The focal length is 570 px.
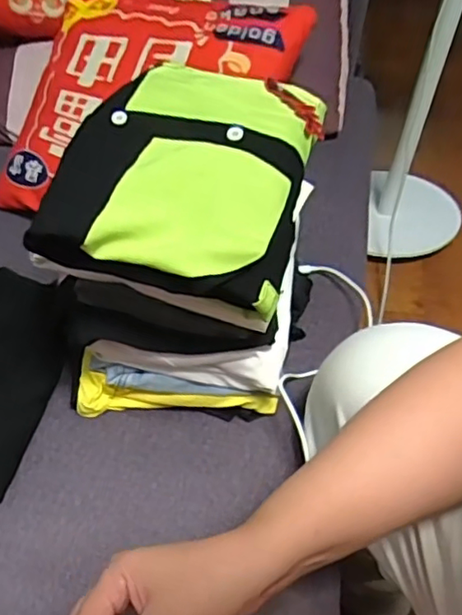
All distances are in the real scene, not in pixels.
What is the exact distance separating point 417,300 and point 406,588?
96.1 cm

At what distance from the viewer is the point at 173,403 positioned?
625 millimetres

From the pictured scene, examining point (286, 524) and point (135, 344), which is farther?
point (135, 344)

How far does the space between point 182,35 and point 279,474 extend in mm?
567

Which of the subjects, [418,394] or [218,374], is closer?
[418,394]

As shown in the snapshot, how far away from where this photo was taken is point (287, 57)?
0.832m

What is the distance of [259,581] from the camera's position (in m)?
0.324

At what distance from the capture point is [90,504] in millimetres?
541

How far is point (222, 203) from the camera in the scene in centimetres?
50.9

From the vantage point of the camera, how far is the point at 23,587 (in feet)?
1.587

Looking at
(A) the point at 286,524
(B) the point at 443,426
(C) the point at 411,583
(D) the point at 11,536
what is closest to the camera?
(A) the point at 286,524

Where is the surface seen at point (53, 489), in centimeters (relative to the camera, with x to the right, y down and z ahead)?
(-18.4, 18.9, 55.3)

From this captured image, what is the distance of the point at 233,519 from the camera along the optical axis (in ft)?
1.745

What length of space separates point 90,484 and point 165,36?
0.578m

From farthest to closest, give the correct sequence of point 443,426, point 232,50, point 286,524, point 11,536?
point 232,50, point 11,536, point 443,426, point 286,524

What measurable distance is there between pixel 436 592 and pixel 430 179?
138.4 centimetres

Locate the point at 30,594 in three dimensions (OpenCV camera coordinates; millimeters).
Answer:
(-188, 270, 480)

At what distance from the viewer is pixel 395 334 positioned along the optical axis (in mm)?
548

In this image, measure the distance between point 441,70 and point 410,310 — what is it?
23.14 inches

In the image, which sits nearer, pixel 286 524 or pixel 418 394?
pixel 286 524

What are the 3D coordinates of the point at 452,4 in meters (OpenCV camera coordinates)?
(0.431, -0.581, 1.398)

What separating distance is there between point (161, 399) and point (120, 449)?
0.240 ft

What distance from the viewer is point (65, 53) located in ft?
2.770
